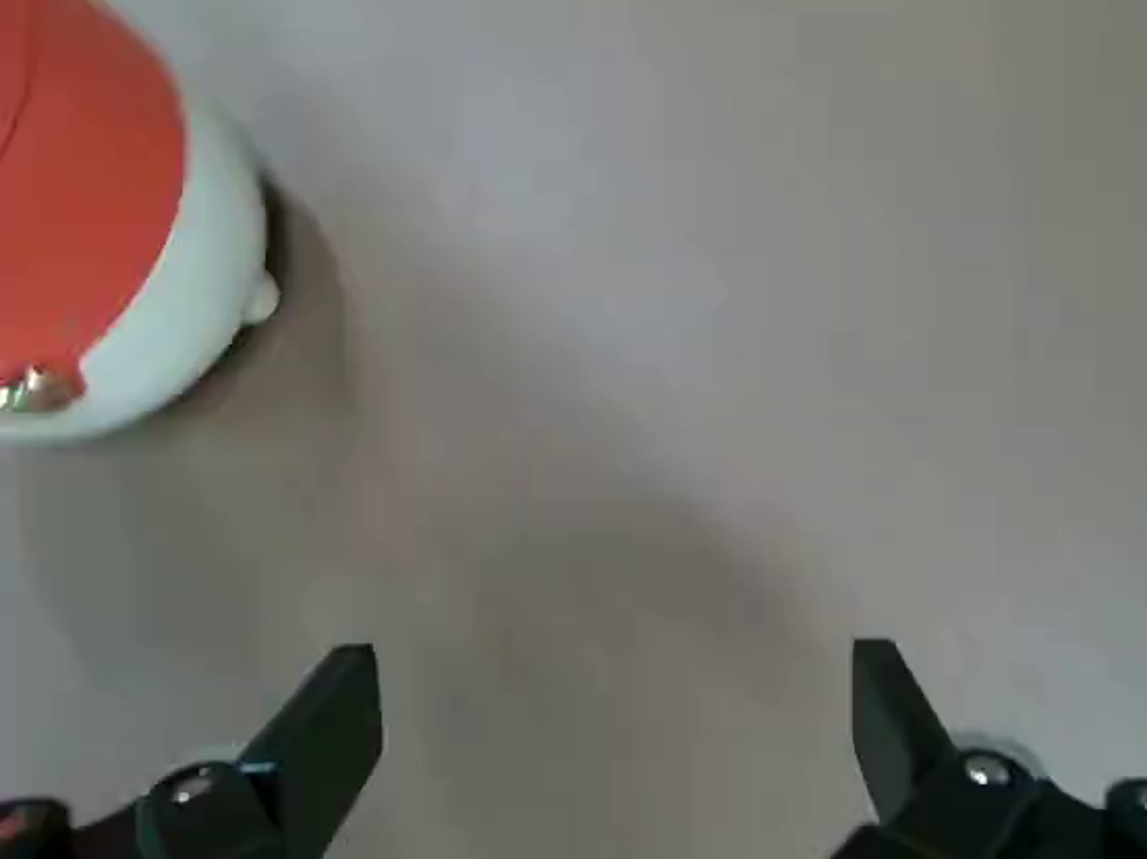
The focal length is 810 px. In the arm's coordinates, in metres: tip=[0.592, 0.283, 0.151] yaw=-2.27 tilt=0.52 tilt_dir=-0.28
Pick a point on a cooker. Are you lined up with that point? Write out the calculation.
Cooker: at (86, 214)
Going straight down, the gripper lands at: (738, 650)
Gap right in the image ≈ -0.205 m
Gap up in the image ≈ 0.144 m
Image right, in the arm's axes = (cos(yaw), sin(yaw)) = (cos(-2.27), sin(-2.27)) = (-0.644, -0.765)
Image up, in the arm's axes = (-sin(yaw), cos(yaw)) = (0.765, -0.644)
Move = gap right · image right + gap up · image up = -0.205 · (-0.644, -0.765) + 0.144 · (0.765, -0.644) = (0.242, 0.064) m
Goal = tip + move = (0.592, 0.283) + (0.242, 0.064) = (0.834, 0.347) m
Distance to move = √(0.242² + 0.064²) = 0.250 m
Lined up (within 0.02 m)? 0.250 ≥ 0.02, so no
